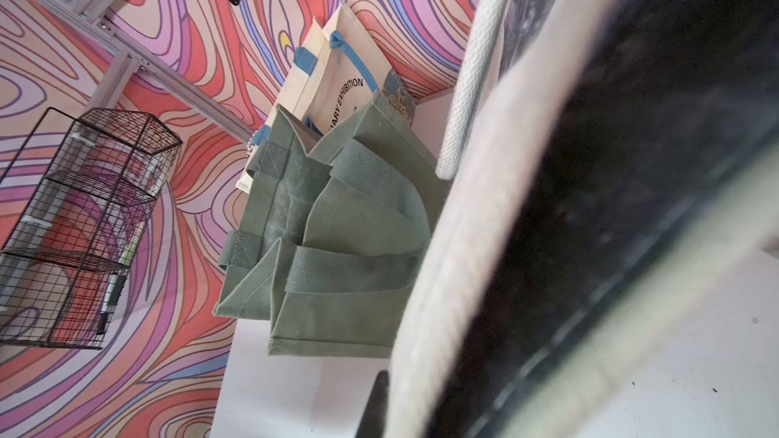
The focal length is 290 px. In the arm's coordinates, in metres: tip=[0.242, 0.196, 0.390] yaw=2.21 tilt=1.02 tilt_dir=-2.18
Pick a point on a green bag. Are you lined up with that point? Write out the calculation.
Green bag: at (323, 252)
Spot straight below the gripper: (537, 384)
Gap right in the image ≈ -0.144 m
Gap up in the image ≈ 0.102 m
Image right, in the arm's axes = (cos(yaw), sin(yaw)) = (cos(2.21), sin(2.21)) = (-0.597, 0.803)
Image up, in the arm's axes = (-sin(yaw), cos(yaw)) = (-0.803, -0.597)
Move = gap right · image right + gap up · image up = -0.144 · (-0.597, 0.803) + 0.102 · (-0.803, -0.597) = (0.004, -0.177) m
Goal = tip + move = (0.242, 0.196) + (0.004, -0.177) = (0.246, 0.019) m
Distance to move = √(0.004² + (-0.177)²) = 0.177 m
Lined up (within 0.02 m)? 0.177 ≥ 0.02, so no
